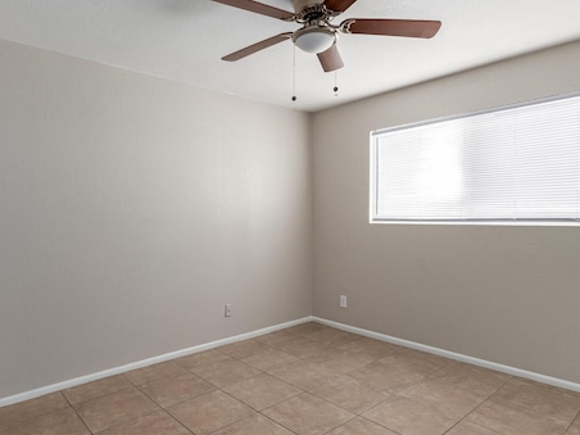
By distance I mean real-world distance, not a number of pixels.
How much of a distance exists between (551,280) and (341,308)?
1972 mm

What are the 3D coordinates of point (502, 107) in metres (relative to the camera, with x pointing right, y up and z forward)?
(1.67, 0.87, 3.21)

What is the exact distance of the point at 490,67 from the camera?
326 cm

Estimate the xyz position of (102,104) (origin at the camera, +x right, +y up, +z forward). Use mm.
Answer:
(-1455, 866, 2884)

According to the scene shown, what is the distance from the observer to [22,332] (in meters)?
2.45

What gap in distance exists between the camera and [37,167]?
2.56 metres

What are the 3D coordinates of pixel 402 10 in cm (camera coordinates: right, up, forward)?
(65, 121, 237)

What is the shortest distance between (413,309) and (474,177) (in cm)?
131

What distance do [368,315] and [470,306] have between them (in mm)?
1023

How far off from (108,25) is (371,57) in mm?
1846

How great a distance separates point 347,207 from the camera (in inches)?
167

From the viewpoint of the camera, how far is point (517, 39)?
2.79 m

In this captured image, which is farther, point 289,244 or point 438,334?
point 289,244

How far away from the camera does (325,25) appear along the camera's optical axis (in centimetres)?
210

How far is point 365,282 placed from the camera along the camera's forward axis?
4056mm

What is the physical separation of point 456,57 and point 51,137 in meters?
3.06

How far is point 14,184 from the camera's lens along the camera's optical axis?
8.07ft

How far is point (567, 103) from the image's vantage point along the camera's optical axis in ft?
9.74

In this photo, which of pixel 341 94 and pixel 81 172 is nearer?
pixel 81 172

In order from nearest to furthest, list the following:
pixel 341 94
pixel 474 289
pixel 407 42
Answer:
pixel 407 42 → pixel 474 289 → pixel 341 94

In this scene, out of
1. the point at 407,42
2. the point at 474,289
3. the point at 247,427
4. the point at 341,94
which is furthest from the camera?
the point at 341,94

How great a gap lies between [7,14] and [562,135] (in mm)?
3774

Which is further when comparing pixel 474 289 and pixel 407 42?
pixel 474 289
